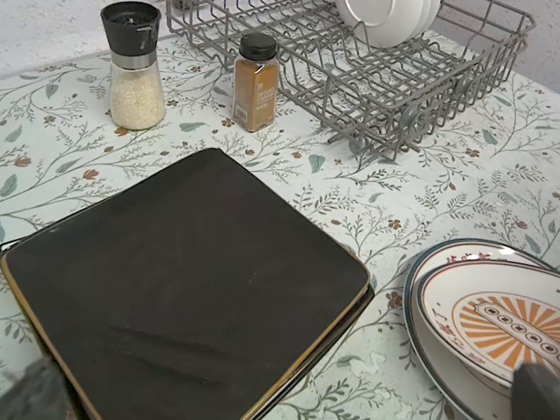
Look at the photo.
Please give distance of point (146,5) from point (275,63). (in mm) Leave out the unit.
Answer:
156
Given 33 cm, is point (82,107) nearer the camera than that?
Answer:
No
